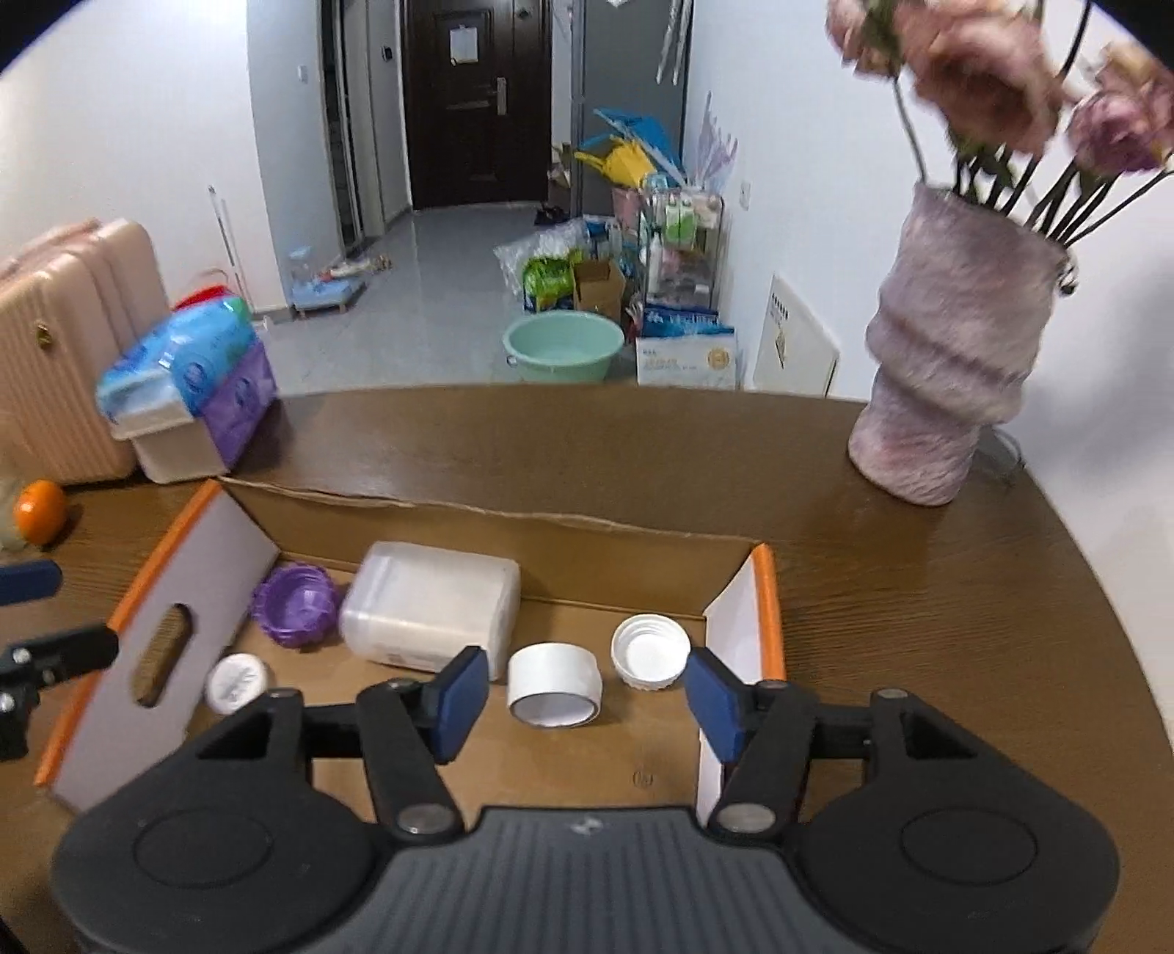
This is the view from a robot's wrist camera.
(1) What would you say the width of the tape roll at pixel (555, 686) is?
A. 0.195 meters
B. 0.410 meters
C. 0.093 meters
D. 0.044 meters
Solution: D.
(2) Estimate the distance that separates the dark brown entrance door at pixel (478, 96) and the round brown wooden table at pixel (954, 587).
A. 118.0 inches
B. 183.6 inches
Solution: B.
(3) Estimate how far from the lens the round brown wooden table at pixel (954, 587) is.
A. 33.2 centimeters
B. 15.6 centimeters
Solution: A.
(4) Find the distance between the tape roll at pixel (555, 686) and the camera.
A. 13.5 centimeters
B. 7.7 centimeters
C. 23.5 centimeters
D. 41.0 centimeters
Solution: C.
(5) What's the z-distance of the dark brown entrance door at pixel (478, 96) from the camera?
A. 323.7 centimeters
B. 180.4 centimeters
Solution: A.
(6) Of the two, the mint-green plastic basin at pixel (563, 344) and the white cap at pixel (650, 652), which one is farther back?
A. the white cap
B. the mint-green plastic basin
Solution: B.
